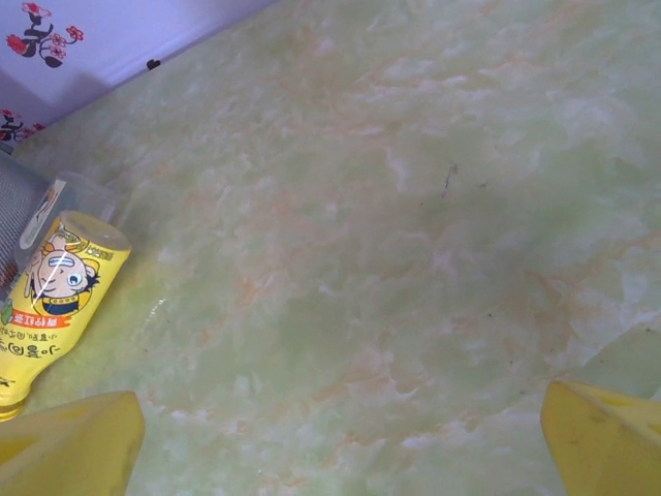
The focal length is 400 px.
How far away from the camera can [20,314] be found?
33.7cm

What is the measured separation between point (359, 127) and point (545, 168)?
143 mm

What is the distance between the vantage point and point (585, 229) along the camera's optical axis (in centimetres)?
21.1

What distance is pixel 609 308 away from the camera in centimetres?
19.2

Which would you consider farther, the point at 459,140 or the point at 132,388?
the point at 132,388

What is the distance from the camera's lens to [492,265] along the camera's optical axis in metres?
0.23

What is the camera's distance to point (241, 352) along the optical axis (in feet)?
0.94

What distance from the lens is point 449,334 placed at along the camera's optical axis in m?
0.22

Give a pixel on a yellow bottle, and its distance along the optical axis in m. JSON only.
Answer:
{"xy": [58, 289], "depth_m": 0.337}

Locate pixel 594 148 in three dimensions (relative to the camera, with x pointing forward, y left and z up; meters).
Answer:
(0.225, -0.147, 0.057)

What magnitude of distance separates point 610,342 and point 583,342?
11 mm

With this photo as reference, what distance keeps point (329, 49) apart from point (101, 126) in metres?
0.37

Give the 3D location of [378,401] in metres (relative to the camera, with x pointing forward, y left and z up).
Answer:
(0.228, -0.026, -0.087)

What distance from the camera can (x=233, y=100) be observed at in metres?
0.42

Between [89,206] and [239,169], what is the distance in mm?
176

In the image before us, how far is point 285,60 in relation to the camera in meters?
0.41

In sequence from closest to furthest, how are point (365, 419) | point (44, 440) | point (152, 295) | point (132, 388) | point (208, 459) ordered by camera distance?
point (44, 440) < point (365, 419) < point (208, 459) < point (132, 388) < point (152, 295)

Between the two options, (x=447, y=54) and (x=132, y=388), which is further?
(x=132, y=388)
